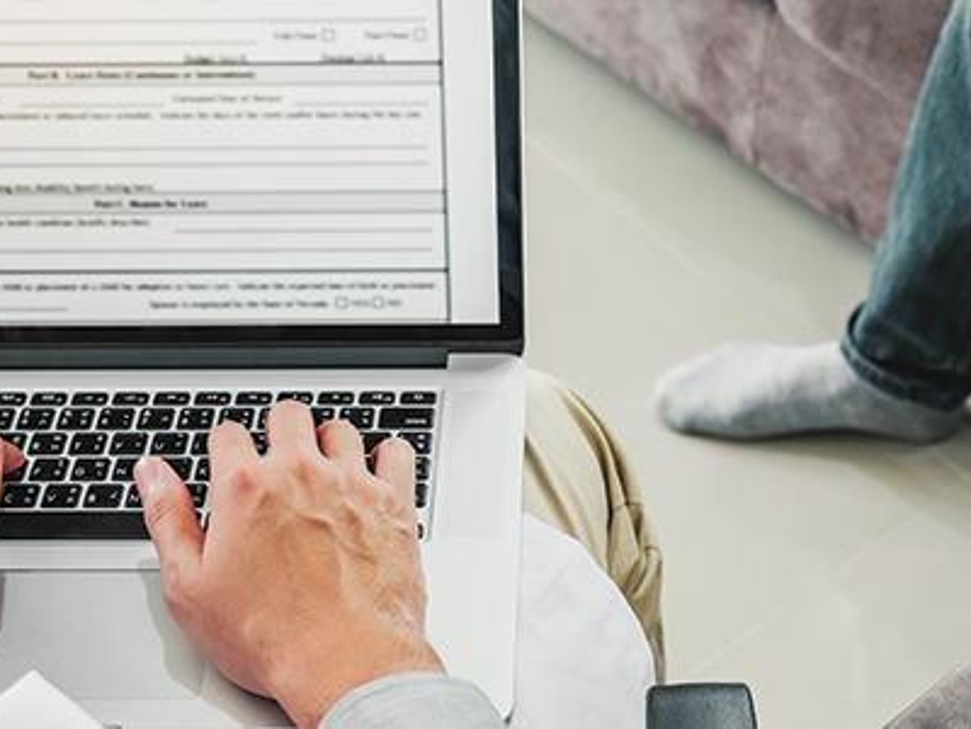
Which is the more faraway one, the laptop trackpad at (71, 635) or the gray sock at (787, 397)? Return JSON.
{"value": "gray sock"}
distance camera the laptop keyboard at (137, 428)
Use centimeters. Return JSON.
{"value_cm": 89.1}
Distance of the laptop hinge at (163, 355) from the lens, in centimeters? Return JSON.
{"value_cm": 91.5}
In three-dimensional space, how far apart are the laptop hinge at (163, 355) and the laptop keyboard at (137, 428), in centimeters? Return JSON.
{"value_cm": 4.3}
